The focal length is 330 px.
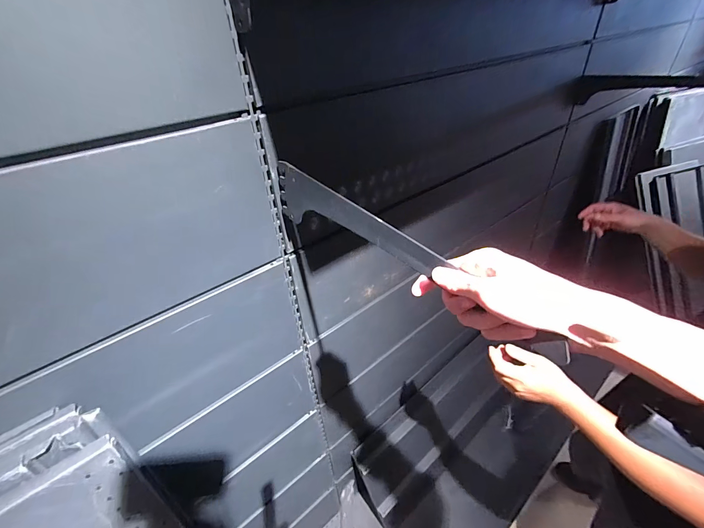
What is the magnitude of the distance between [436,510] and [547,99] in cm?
152.8

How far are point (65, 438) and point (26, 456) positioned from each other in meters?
0.039

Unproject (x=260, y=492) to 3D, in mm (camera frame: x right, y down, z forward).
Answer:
(-253, 628, 909)

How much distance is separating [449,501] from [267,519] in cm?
74.0

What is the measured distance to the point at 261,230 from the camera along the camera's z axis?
1.848ft

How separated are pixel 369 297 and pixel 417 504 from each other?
97.7 cm

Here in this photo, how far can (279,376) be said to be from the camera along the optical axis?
0.763 meters

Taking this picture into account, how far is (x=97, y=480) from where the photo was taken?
416mm

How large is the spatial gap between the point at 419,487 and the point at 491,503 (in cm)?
35.9

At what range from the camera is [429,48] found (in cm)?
123.3

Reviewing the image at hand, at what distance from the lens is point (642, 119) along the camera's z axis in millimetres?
1715

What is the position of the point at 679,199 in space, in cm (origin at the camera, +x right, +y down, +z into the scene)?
(172.5, -33.9, 174.4)

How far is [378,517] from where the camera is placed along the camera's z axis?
122.8cm

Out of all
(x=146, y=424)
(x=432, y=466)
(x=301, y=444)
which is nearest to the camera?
(x=146, y=424)

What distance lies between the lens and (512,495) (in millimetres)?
1407

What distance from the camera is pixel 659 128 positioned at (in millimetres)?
1721

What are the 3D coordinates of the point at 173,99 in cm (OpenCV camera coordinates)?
(-37.2, -34.3, 68.9)

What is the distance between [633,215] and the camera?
85.5 centimetres

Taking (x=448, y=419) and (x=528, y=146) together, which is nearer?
(x=528, y=146)

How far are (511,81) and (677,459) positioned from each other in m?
0.886

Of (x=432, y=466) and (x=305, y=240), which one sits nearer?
(x=305, y=240)

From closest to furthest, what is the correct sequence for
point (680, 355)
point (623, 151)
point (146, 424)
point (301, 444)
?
point (680, 355) → point (146, 424) → point (301, 444) → point (623, 151)

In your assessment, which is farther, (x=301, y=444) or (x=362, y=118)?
(x=301, y=444)
